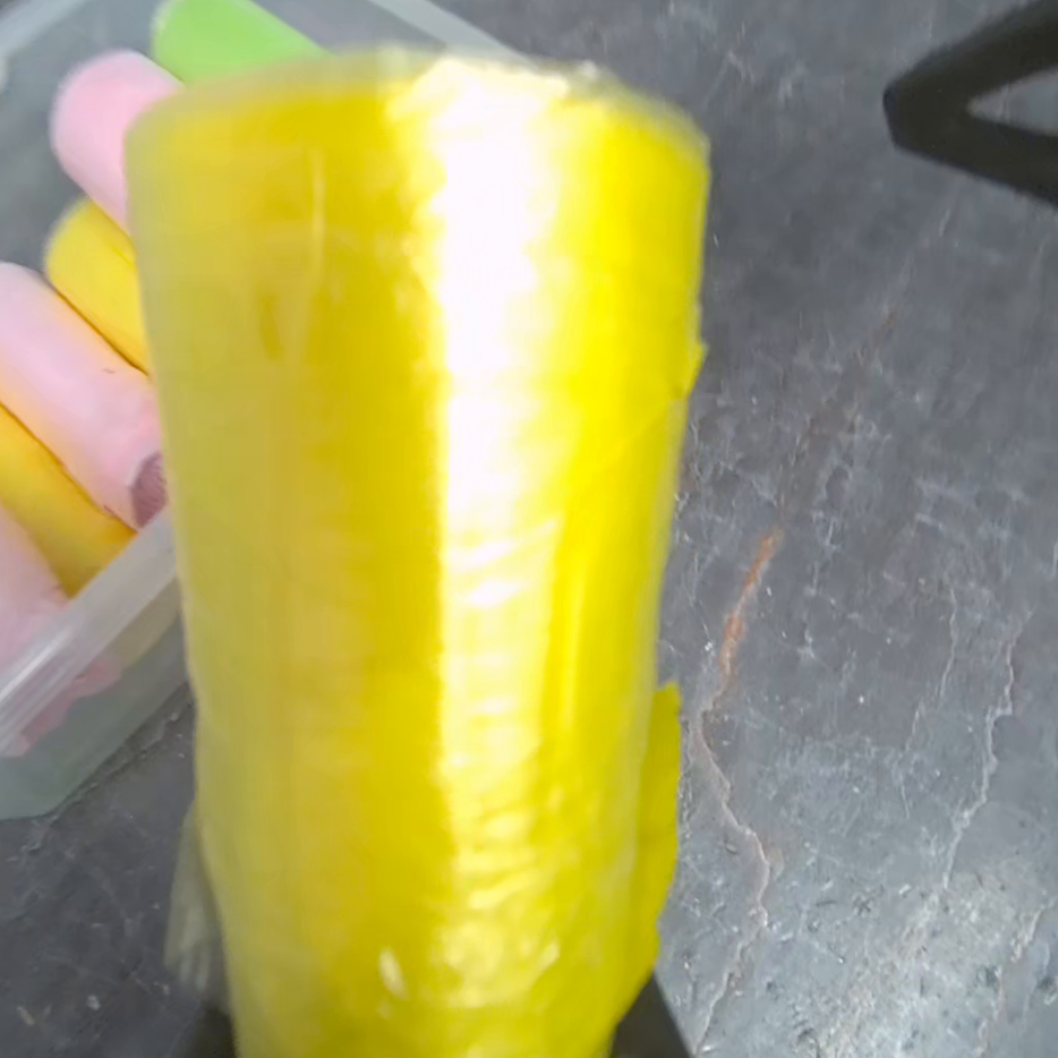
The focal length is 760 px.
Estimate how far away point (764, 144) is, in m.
0.36
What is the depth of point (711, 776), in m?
0.25
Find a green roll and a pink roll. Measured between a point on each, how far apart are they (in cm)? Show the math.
Green roll: at (219, 35), depth: about 28.1 cm
Pink roll: at (30, 347), depth: about 28.0 cm
Difference across the image: about 12.8 cm
Depth difference = 28.1 - 28.0 = 0.1 cm
Distance = sqrt(difference across the image^2 + depth difference^2) = sqrt(12.8^2 + 0.1^2) = 12.8 cm
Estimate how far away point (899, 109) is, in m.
0.17
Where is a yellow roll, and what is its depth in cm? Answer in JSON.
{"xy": [460, 961], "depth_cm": 5.7}
